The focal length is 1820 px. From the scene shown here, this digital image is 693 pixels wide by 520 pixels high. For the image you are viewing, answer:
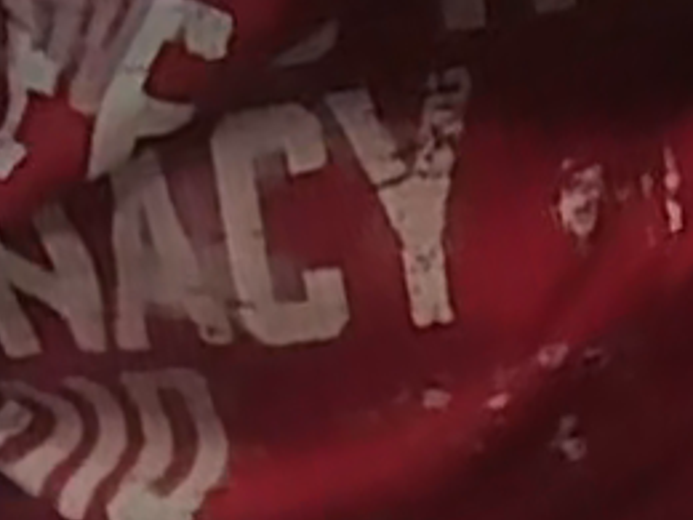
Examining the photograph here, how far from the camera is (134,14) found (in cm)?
40.3

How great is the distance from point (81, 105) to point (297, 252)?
0.198 feet

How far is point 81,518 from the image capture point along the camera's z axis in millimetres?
469

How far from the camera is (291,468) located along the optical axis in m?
0.441

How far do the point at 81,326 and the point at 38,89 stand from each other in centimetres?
6.3

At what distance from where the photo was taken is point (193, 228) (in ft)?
1.414

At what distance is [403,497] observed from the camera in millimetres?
425

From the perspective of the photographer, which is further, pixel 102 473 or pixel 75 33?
pixel 102 473

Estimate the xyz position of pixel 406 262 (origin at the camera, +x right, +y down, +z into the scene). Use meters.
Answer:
(0.014, 0.001, 0.420)

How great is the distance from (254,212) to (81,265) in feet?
0.157

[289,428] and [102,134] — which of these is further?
[289,428]

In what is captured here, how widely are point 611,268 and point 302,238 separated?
0.238 ft

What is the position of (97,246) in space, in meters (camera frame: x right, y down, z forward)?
(-0.061, -0.003, 0.442)

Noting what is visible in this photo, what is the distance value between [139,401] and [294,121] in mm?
89

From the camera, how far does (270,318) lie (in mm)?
433

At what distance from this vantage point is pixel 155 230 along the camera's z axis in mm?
434

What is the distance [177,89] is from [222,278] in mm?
56

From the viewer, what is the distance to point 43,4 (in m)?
0.422

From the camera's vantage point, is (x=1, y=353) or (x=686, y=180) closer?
(x=686, y=180)

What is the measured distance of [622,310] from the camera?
40.7 cm

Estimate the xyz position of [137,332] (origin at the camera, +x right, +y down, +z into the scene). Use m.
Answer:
(-0.051, 0.018, 0.443)
